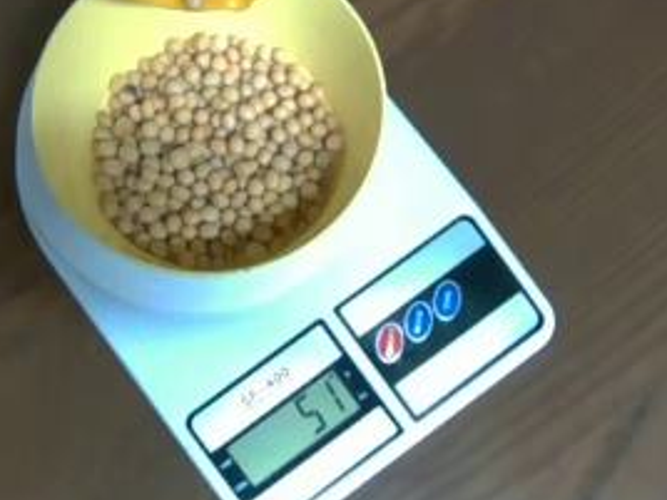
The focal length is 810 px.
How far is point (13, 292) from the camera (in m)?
0.347
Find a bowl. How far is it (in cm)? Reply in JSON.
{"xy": [302, 21], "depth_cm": 29.5}
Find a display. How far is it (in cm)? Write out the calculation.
Position in the image: (324, 406)
Edge pixels: (242, 466), (345, 389)
Size in the image = sqrt((345 - 242)^2 + (466 - 389)^2) = 129 px
True size ≈ 5.0 cm
Distance from the camera = focal length * true size / size in the image = 810 * 5.0 / 129 = 31.4 cm
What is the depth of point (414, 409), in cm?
31.8
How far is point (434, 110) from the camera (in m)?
0.355
